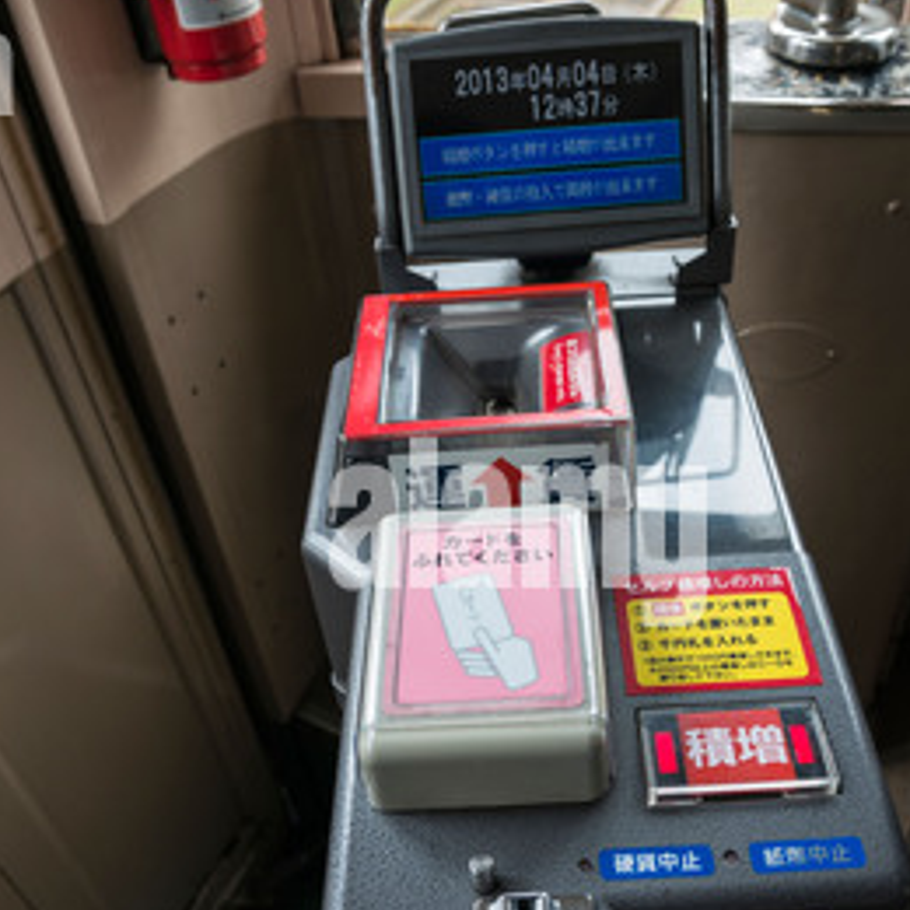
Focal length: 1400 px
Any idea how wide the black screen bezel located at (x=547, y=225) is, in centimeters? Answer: Approx. 21.6 cm.
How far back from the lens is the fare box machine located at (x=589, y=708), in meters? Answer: Approx. 0.701 m.
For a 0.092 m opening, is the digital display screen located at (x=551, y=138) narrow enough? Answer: No.
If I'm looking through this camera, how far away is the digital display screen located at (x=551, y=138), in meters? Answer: Approx. 0.966 m.
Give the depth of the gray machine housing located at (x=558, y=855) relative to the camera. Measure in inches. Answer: Approx. 27.8 in.
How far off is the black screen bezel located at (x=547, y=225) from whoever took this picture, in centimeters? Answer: Approx. 99.0 cm.
